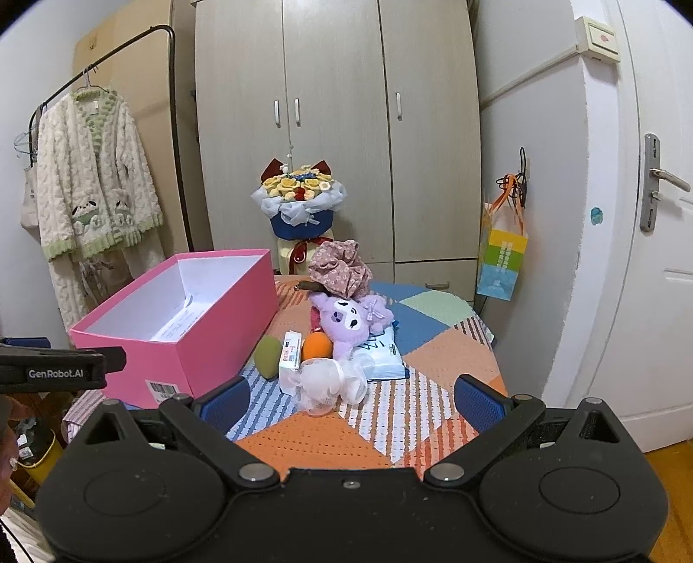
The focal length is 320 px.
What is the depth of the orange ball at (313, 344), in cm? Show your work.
True size ≈ 3.9 cm
Edge pixels: (302, 346), (332, 343)
Apparent size = sqrt((332 - 302)^2 + (346 - 343)^2) = 30 px
Distance = focal length * true size / apparent size = 320 * 3.9 / 30 = 41.6 cm
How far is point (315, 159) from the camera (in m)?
1.050
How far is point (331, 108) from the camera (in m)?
0.970
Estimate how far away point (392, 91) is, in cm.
94.1
